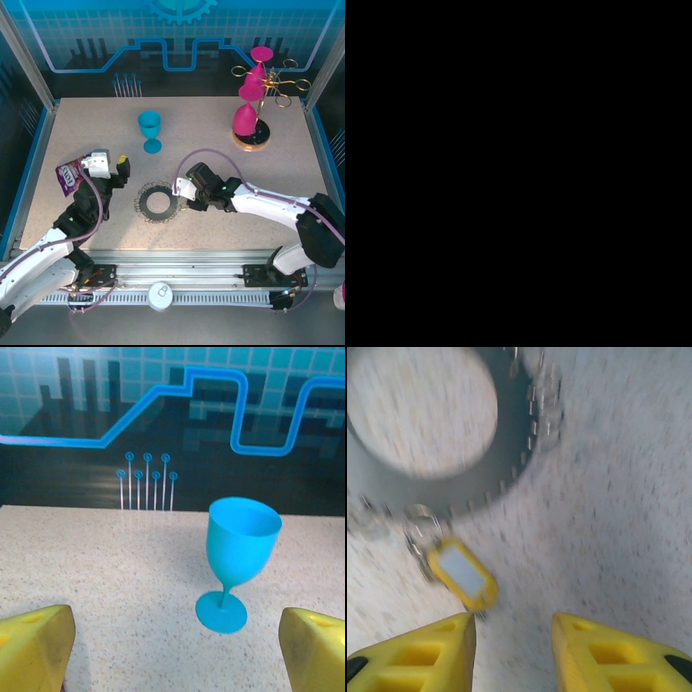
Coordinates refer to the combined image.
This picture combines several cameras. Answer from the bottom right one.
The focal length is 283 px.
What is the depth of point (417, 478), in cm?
16.0
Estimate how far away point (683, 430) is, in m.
0.220
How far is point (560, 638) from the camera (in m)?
0.078
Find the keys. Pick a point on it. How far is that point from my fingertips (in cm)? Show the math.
Where the fingertips would meet: pixel (513, 626), depth: about 9.3 cm
Keys: pixel (462, 573), depth: about 16.4 cm
Ahead = object depth - fingertip depth = 16.4 - 9.3 = 7.1 cm
Right of the fingertips: about -2.9 cm
Down from the fingertips: about -0.5 cm
Distance = sqrt(ahead^2 + right^2 + down^2) = sqrt(7.1^2 + (-2.9)^2 + (-0.5)^2) = 7.7 cm
